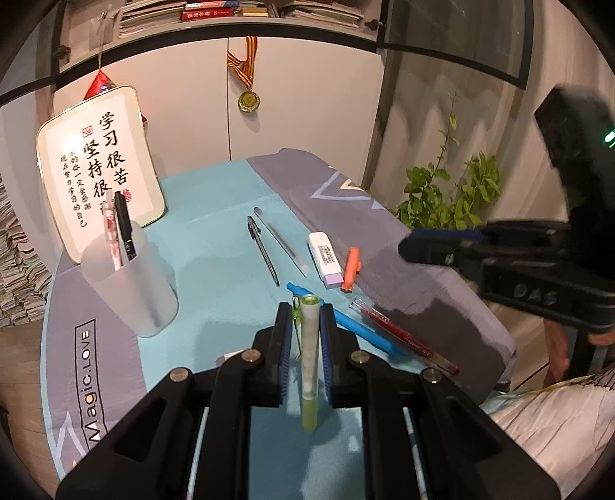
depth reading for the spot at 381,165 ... 0.948 meters
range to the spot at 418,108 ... 0.679 meters
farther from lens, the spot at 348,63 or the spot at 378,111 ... the spot at 378,111
